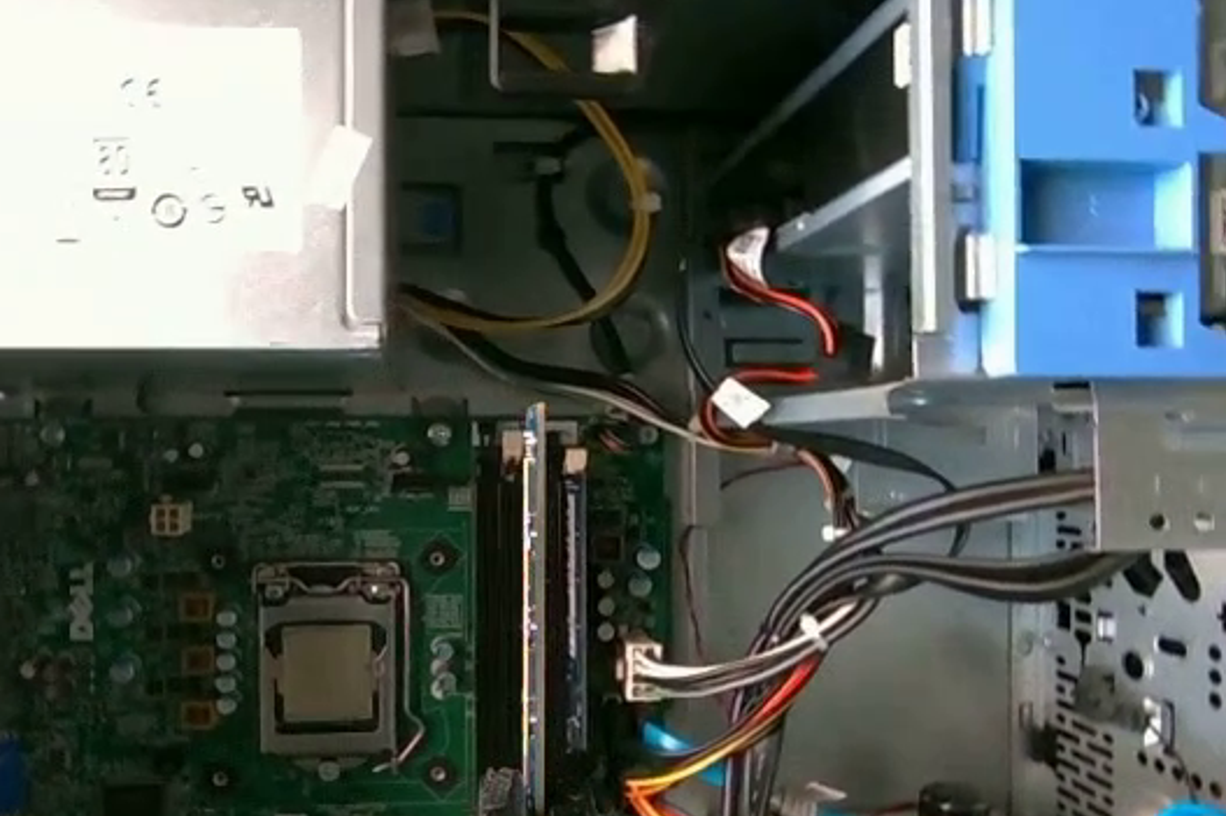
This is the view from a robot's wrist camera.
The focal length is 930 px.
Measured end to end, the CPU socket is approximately seven centimetres.
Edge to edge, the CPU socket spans four centimetres.
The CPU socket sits thirty-two centimetres from the camera.
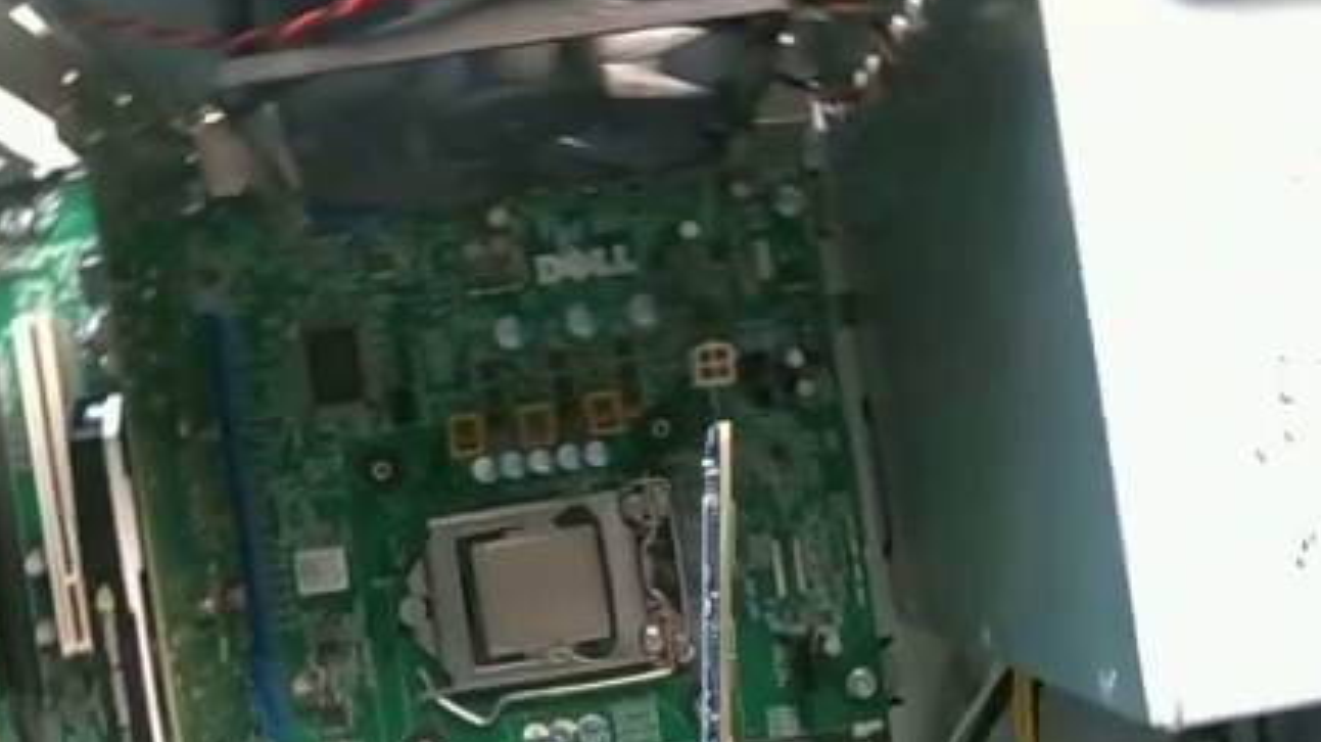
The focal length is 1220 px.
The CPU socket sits thirty-two centimetres from the camera.
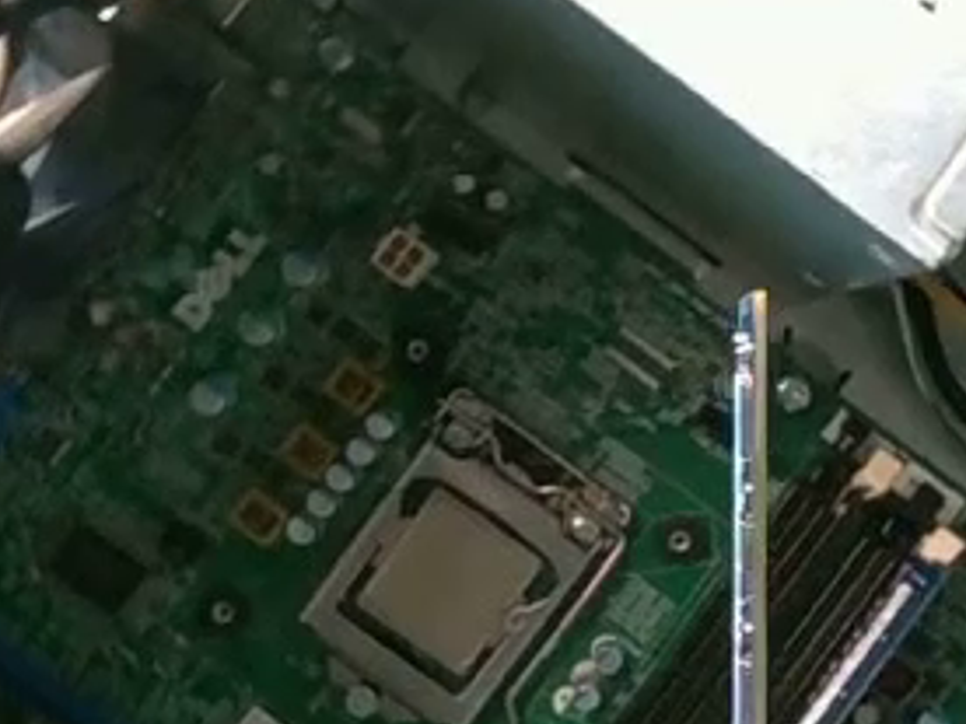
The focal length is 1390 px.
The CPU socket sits thirty-two centimetres from the camera.
